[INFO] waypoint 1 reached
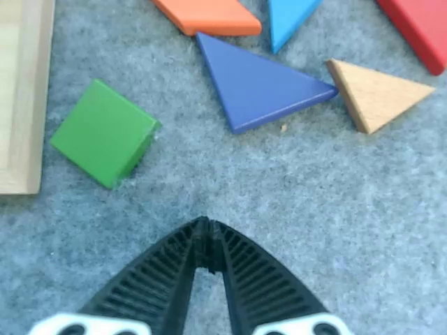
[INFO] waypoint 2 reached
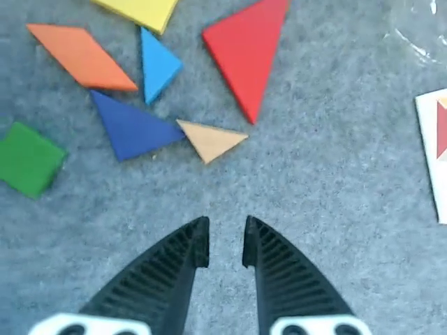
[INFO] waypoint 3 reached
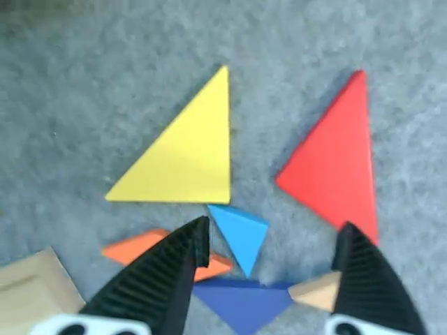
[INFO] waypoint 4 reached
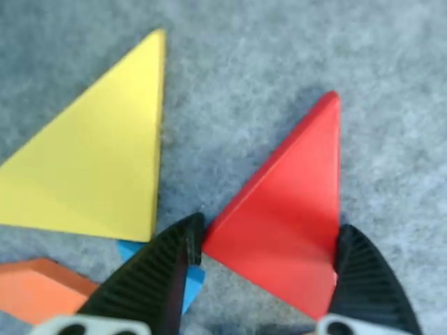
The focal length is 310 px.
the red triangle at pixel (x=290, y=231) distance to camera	10.6cm
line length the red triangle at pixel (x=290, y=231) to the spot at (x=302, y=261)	1.3cm
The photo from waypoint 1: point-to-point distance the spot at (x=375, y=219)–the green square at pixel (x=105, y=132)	11.9cm
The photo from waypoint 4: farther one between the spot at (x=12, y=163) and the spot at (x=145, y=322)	the spot at (x=12, y=163)
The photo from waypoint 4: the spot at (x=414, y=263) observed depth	12.1cm
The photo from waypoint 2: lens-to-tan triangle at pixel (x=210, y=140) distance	20.1cm
